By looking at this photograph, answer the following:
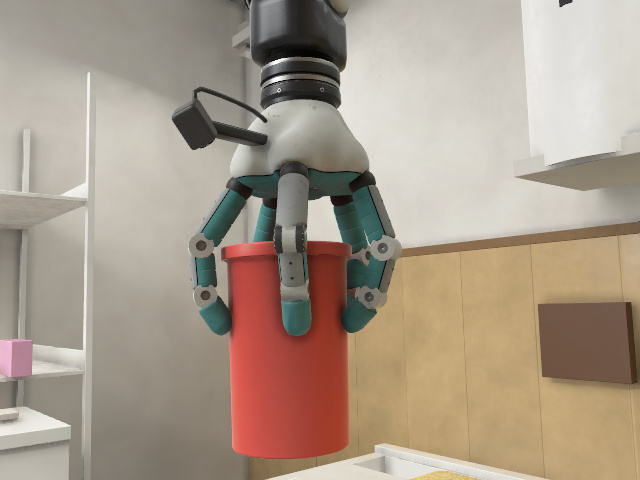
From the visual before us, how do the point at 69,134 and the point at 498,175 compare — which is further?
the point at 69,134

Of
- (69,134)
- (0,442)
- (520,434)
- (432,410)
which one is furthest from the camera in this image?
(69,134)

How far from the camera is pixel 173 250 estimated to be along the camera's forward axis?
2667 millimetres

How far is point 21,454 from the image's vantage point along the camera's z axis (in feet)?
4.22

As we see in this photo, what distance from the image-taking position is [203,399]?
8.825ft

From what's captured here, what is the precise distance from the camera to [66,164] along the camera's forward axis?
2.41 metres

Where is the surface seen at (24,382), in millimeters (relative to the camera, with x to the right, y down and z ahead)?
(-1087, 524, 2235)

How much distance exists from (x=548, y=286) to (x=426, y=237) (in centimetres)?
47.9

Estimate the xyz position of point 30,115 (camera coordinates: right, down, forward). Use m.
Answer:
(-1.114, -0.479, 2.339)

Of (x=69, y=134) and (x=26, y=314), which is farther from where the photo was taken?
(x=69, y=134)

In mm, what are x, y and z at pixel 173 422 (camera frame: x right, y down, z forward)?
(-624, 778, 2590)

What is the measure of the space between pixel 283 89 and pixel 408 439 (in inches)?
72.87

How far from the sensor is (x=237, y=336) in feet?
1.34

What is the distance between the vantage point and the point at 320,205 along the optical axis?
8.236ft

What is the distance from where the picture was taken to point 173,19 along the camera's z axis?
2778 millimetres

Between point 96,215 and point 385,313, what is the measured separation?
1.23m

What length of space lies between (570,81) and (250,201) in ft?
6.12

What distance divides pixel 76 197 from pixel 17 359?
0.46 m

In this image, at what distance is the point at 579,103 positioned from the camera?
125.3 cm

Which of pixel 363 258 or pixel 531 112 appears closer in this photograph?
pixel 363 258

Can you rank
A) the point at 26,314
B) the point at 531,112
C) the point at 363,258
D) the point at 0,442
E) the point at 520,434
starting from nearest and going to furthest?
1. the point at 363,258
2. the point at 0,442
3. the point at 531,112
4. the point at 520,434
5. the point at 26,314

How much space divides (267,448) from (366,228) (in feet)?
0.52

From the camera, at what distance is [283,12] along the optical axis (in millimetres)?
420
